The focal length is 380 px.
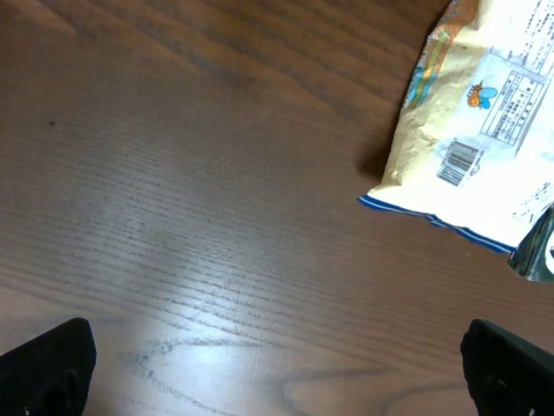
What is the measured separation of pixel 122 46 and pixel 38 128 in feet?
0.241

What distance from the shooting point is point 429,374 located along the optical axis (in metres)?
0.320

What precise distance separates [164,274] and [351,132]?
0.163 metres

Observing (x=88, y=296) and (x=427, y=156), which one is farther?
(x=88, y=296)

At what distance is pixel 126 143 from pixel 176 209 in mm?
53

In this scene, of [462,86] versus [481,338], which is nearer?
[481,338]

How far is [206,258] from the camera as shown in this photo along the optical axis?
0.267 m

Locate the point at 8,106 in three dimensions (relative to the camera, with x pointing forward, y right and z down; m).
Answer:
(0.224, -0.162, -0.061)

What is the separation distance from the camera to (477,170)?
21.5 cm

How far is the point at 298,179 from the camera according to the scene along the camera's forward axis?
25.7 centimetres

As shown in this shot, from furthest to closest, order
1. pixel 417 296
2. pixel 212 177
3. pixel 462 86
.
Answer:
pixel 417 296 > pixel 212 177 > pixel 462 86

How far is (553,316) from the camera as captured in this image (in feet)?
1.033

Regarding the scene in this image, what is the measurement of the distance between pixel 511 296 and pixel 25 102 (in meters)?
0.379

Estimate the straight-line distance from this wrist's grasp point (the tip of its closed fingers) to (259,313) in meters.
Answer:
0.196

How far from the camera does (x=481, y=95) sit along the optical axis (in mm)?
213

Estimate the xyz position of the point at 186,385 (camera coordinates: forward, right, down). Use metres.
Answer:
(0.297, -0.072, 0.141)

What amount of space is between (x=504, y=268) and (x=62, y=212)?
329 mm

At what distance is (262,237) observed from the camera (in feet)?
0.874

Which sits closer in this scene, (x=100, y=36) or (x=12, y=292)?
(x=100, y=36)

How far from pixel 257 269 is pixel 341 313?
76 mm

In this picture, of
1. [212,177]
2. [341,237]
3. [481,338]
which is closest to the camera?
[481,338]

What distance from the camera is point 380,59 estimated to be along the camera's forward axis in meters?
0.239

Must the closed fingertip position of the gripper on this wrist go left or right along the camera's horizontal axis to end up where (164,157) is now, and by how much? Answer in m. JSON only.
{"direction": "left", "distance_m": 0.072}

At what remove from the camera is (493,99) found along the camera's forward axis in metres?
0.212

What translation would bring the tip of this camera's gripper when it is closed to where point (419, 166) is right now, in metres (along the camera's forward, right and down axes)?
(0.125, 0.085, -0.058)

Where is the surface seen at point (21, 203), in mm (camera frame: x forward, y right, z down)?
(242, -167, -3)

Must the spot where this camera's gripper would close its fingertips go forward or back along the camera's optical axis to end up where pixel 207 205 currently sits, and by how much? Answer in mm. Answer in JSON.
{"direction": "forward", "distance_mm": 160}
